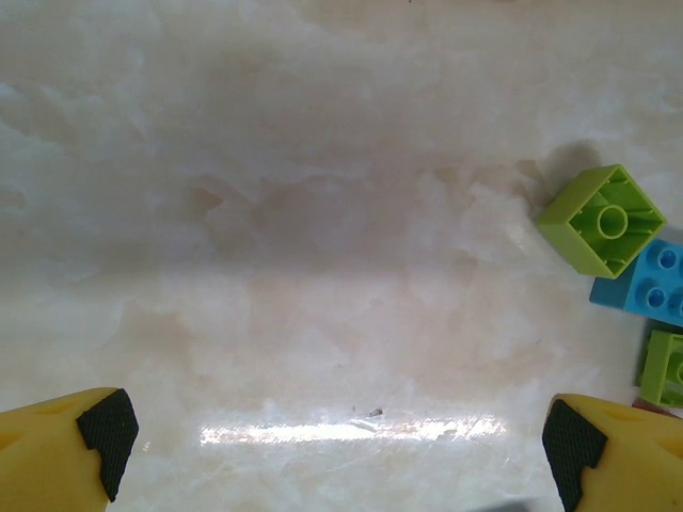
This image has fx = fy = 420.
Operator: To place a caption next to the green brick at (x=601, y=221) outside the gap between the green brick at (x=601, y=221) and the gripper, should it sit to the left or right of the green brick at (x=601, y=221)?
Robot: right
Operator: Counting everything to the gripper's right as seen by the camera, is the blue lego at (x=648, y=290) one of the things counted?
Robot: yes
